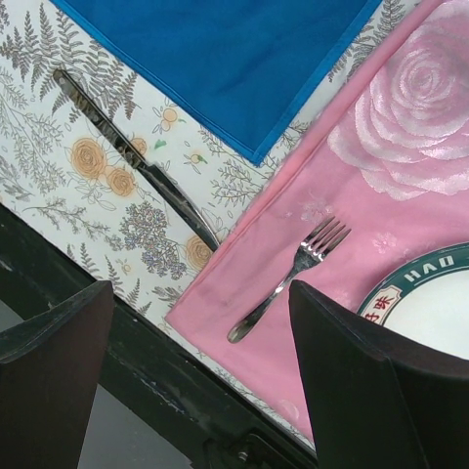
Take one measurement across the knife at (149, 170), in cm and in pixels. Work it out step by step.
Real size ≈ 21.8 cm
Endpoints: (54, 71), (219, 243)
Size in pixels = √((219 - 54)² + (243 - 71)²) = 238 px
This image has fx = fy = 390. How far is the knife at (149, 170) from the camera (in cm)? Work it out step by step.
Distance from the camera = focal length × real size / size in pixels = 390 × 21.8 / 238 = 35.7 cm
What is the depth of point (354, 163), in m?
0.282
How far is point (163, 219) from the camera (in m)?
0.367
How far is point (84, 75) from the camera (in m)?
0.347
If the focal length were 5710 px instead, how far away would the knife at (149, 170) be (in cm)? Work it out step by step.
Distance from the camera = focal length × real size / size in pixels = 5710 × 21.8 / 238 = 523.0 cm
